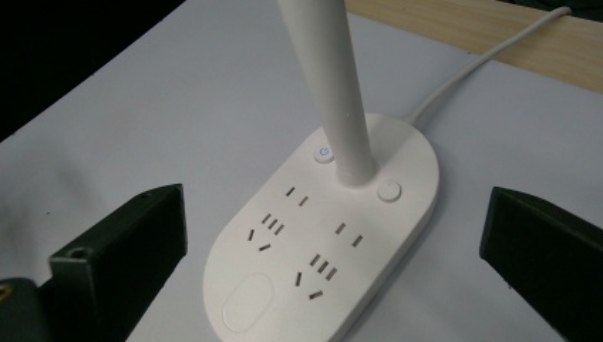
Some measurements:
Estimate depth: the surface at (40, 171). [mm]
Measured from the camera, the surface at (40, 171) is 358 mm away.
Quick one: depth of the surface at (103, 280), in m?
The distance from the camera to the surface at (103, 280) is 0.06 m.
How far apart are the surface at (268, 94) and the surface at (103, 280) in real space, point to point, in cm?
distance from the surface at (268, 94) to the surface at (103, 280) is roughly 27 cm
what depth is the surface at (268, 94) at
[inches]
Relative to the camera, the surface at (268, 94) sits at a depth of 12 in.
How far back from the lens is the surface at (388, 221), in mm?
Looking through the camera, the surface at (388, 221) is about 178 mm away.
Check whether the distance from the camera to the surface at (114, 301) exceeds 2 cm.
Yes.
